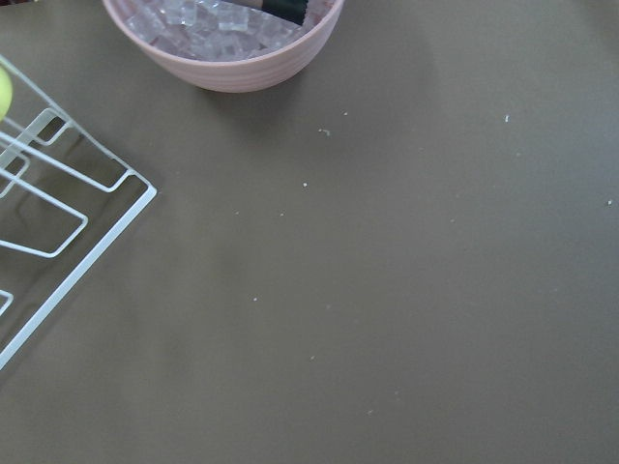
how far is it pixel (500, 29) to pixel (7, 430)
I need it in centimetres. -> around 51.0 centimetres
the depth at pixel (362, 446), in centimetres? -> around 31.5 centimetres
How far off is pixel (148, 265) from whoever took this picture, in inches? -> around 13.8 inches
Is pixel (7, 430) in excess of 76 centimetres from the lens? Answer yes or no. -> no
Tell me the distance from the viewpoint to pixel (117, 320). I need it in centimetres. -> around 34.0 centimetres
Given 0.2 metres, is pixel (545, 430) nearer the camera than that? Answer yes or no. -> no
